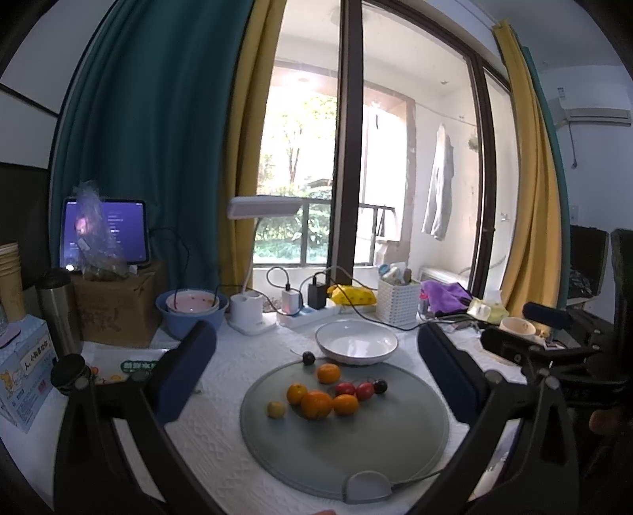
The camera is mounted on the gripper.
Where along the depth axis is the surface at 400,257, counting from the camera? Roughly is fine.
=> 248 centimetres
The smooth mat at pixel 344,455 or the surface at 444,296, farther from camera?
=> the surface at 444,296
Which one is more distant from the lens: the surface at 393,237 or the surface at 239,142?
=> the surface at 393,237
